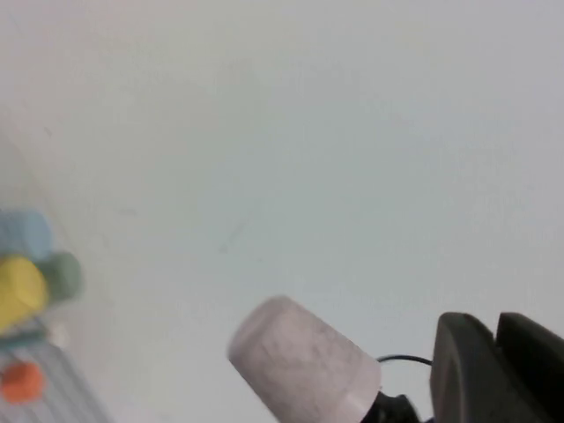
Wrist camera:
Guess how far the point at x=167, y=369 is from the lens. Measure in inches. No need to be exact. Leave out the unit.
33
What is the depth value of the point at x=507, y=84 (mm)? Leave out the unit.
558
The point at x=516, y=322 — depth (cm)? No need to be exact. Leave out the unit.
11
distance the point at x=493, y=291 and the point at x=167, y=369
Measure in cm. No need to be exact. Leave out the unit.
50
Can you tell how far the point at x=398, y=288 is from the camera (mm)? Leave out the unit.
688
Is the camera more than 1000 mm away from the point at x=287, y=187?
no
